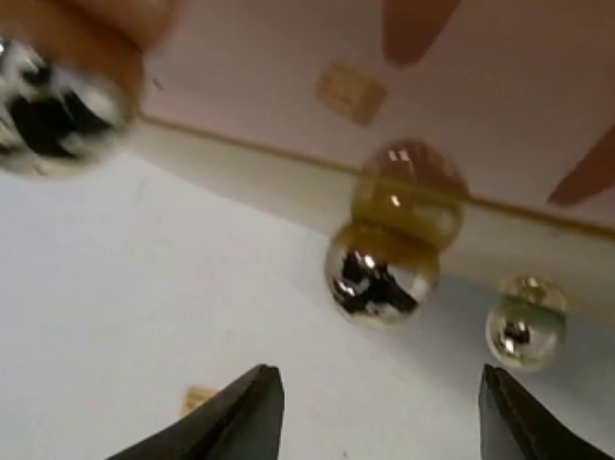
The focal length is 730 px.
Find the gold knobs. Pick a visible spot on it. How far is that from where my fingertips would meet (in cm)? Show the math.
Where the fingertips would meet: pixel (379, 385), depth ≈ 14.9 cm
Gold knobs: pixel (383, 254), depth ≈ 13.2 cm
Ahead = object depth - fingertip depth = 13.2 - 14.9 = -1.7 cm
Right of the fingertips ≈ 0.1 cm
Down from the fingertips ≈ -2.6 cm
Distance = √(ahead² + right² + down²) = √((-1.7)² + 0.1² + (-2.6)²) = 3.1 cm
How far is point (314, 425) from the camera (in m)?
0.313
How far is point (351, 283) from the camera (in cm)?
13.6
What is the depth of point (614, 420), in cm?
24.7
